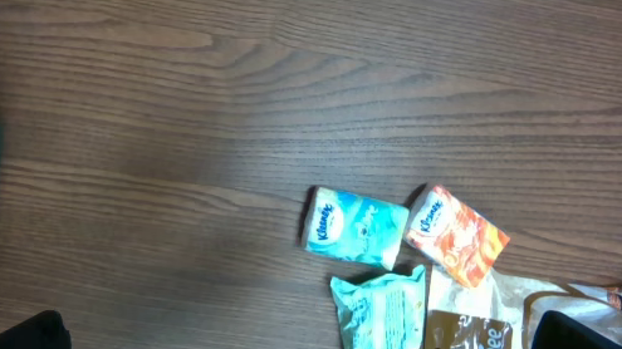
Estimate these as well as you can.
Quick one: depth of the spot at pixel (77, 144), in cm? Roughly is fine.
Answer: That's 31 cm.
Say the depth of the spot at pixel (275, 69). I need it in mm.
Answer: Depth: 340 mm.
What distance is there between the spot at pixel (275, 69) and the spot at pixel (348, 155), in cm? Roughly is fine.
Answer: It comes to 9 cm.
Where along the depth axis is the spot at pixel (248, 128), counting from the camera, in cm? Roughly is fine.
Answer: Approximately 34 cm.
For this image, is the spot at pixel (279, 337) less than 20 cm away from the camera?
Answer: no
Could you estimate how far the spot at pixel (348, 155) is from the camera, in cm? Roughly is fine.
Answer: About 35 cm.
